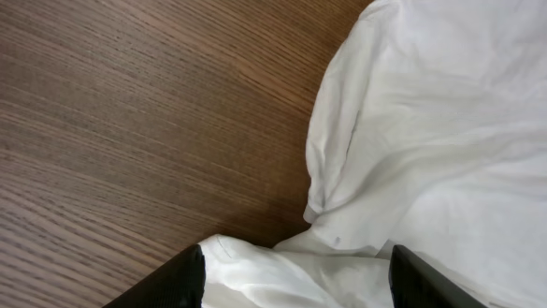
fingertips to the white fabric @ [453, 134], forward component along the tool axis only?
14.5 cm
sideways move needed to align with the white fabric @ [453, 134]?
11.9 cm to the right
